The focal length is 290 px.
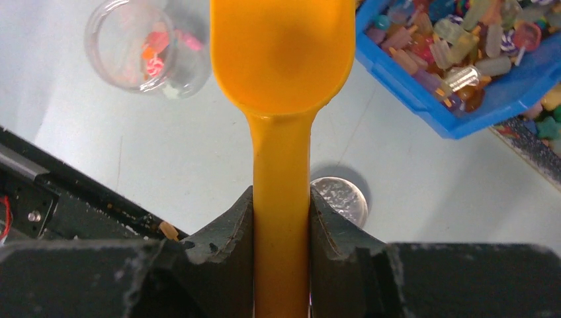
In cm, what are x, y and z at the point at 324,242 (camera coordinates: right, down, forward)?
(1.2, 2.3, 8.0)

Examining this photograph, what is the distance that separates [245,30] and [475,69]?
254 mm

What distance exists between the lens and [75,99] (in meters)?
0.37

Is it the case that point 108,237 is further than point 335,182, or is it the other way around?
point 108,237

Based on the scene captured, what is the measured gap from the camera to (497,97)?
0.25 m

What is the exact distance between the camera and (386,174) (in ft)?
1.12

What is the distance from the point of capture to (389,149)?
338 mm

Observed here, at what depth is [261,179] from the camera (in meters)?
0.11

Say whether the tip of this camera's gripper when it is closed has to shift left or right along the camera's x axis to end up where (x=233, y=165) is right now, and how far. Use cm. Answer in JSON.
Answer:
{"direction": "left", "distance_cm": 6.2}

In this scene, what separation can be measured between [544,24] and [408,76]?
0.12 meters

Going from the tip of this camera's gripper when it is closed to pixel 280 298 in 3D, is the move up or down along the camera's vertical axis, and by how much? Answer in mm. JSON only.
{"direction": "down", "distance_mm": 35}

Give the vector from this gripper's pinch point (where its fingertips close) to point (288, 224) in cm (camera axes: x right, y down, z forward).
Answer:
(0.3, 0.7, -4.1)

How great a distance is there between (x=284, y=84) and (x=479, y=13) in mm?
261

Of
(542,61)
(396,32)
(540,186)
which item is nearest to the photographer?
(542,61)

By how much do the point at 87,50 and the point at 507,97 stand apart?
37.2 cm

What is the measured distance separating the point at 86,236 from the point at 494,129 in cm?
53.2

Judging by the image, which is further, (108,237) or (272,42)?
(108,237)

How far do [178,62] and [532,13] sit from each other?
364 mm

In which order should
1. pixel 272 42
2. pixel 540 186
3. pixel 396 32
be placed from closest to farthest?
pixel 272 42
pixel 396 32
pixel 540 186

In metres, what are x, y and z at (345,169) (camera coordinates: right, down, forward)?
(0.076, 0.012, 0.345)

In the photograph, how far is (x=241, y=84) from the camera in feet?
0.35

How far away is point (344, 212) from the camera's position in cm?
34.8

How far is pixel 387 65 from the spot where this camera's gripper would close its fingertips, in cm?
19.5

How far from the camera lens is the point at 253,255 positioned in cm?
11.4

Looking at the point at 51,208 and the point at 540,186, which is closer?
the point at 540,186

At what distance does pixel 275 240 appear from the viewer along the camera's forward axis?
108mm

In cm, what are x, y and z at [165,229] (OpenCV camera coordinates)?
(-16.2, 9.6, 38.9)
